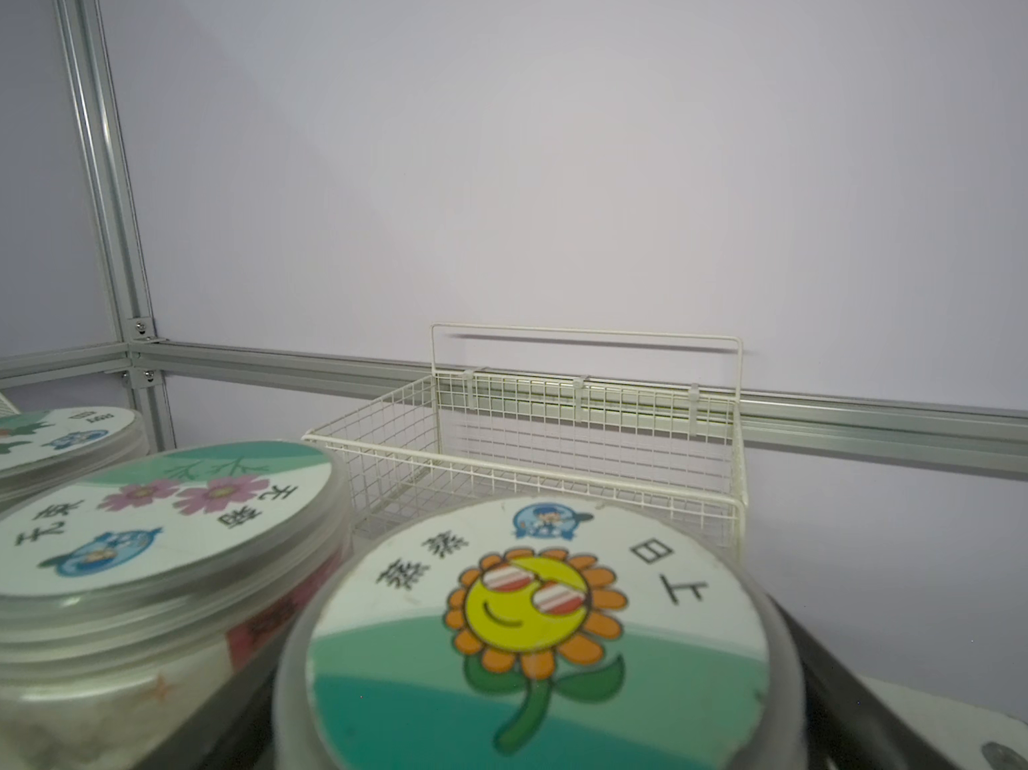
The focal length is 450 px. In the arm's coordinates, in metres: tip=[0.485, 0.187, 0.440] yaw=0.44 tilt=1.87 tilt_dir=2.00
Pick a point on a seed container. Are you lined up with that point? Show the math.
Seed container: at (537, 633)
Where the gripper would land, going straight down: (536, 619)
Offset right in the picture ≈ 0.000 m
Offset up in the picture ≈ -0.023 m
Picture right, in the arm's axes = (cos(yaw), sin(yaw)) = (cos(0.44), sin(0.44)) = (0.905, 0.426)
Picture up, in the arm's axes = (-sin(yaw), cos(yaw)) = (-0.426, 0.905)
Move = offset right * picture right + offset up * picture up = 0.000 * (0.905, 0.426) + (-0.023) * (-0.426, 0.905) = (0.010, -0.021) m
Goal = tip + move = (0.485, 0.187) + (0.010, -0.021) = (0.495, 0.166) m
Length of the move = sqrt(0.010^2 + (-0.021)^2) = 0.023 m
Lined up (within 0.02 m)? 0.023 >= 0.02, so no
